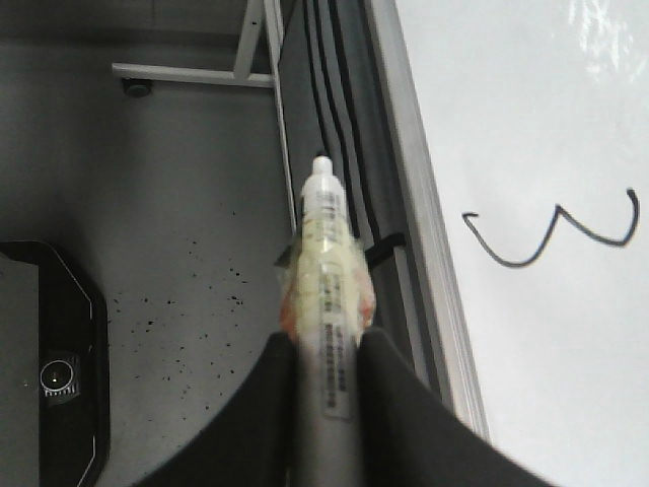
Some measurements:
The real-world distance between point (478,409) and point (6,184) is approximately 42 inches.
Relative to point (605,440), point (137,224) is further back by 33 inches.
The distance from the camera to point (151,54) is 46 inches.
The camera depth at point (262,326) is 43 inches.
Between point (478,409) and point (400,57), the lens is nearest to point (478,409).
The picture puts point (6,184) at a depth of 41 inches.
